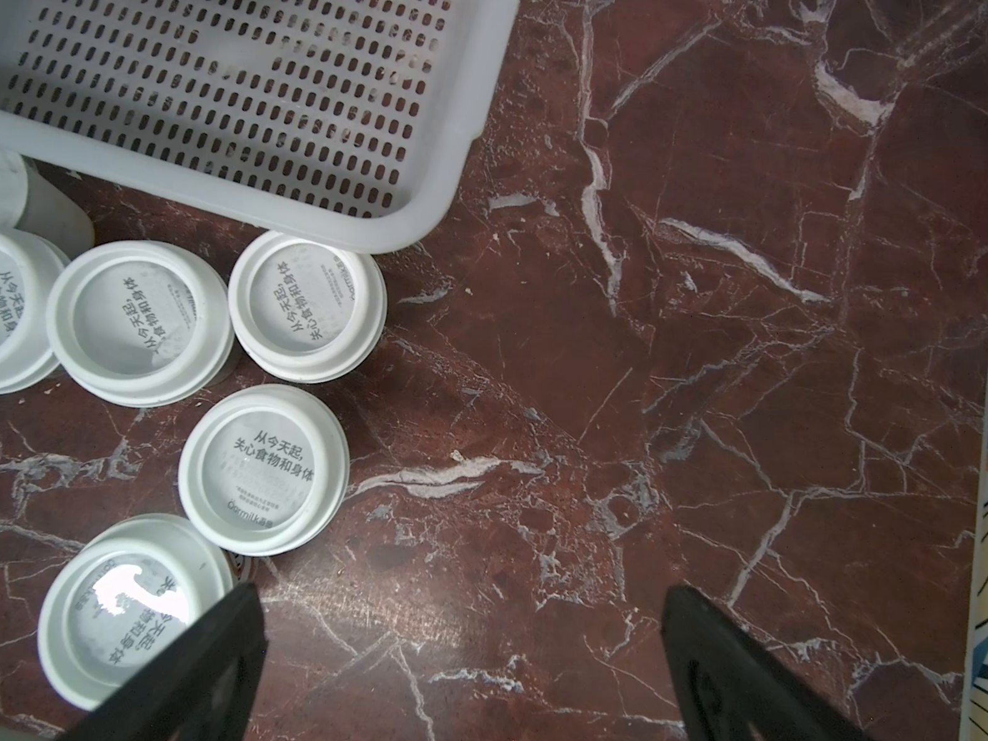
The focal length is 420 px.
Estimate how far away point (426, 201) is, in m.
0.176
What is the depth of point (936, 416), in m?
0.294
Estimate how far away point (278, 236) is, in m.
0.193
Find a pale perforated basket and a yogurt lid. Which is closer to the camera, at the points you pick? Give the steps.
Pale perforated basket: at (299, 115), depth ~ 28.0 cm
Yogurt lid: at (266, 457), depth ~ 19.4 cm
Depths: 19.4 < 28.0
Answer: yogurt lid
